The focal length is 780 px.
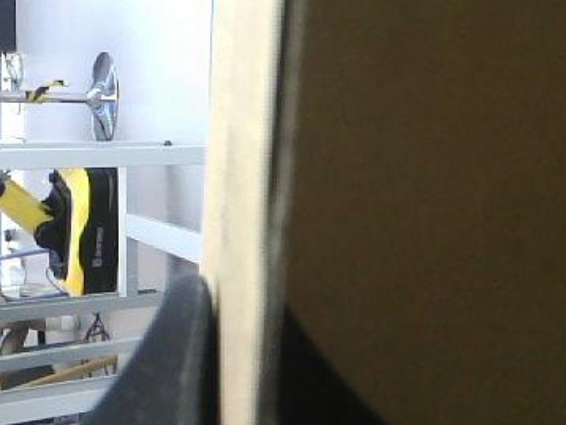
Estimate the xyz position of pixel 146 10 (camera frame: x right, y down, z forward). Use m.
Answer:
(-0.589, -0.875, 3.281)

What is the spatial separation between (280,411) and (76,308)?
315.6 centimetres

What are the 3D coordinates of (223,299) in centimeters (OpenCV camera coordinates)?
(-0.8, 1.2, 10.6)

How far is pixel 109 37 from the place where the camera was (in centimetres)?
371.5

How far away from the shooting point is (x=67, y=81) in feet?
14.277

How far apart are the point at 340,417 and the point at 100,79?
12.727 ft

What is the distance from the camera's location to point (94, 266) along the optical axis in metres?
3.469

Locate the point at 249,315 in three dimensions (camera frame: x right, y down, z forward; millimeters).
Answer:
(-4, 13, 100)

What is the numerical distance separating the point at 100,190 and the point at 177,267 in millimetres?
673

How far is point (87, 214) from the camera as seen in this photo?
340.2 cm

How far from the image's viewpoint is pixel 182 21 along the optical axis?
2936mm

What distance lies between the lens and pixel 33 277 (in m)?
4.085

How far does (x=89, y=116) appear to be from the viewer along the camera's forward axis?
3840 mm

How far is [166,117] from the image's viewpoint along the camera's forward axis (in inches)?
121.11

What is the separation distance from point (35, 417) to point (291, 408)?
201.9cm

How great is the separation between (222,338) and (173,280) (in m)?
3.003

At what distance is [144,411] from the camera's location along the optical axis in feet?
0.268
